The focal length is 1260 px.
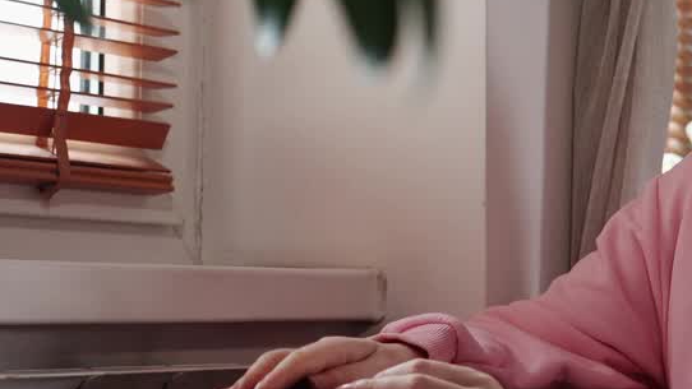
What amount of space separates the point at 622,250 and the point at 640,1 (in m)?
0.42

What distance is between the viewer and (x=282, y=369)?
0.97 m

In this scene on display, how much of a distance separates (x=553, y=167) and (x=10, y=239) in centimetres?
66

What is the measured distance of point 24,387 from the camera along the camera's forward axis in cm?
105

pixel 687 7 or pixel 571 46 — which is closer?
pixel 571 46

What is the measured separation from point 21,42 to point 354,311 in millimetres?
548

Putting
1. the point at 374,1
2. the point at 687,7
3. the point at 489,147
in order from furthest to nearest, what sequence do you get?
the point at 687,7
the point at 489,147
the point at 374,1

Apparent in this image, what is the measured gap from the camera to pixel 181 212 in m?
1.64

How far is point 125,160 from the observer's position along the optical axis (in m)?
1.51

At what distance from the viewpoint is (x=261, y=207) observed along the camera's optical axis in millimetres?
1664

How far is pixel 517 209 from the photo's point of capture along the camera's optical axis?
1.56 metres

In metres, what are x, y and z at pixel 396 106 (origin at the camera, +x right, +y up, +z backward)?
(0.06, 0.11, -1.54)

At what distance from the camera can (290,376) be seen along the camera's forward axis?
97 centimetres

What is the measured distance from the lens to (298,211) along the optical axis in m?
1.67

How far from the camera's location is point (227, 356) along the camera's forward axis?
5.03ft

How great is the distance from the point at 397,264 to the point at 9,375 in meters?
0.66

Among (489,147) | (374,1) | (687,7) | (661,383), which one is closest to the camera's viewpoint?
(374,1)

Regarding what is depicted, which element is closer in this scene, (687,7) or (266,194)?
(266,194)

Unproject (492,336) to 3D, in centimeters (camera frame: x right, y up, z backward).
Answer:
(13, -13, -114)

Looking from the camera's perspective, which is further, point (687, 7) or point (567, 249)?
point (687, 7)

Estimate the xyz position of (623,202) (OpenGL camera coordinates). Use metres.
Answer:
(0.34, -0.01, -1.53)

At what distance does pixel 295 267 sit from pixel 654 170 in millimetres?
481

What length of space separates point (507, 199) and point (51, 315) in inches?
22.7
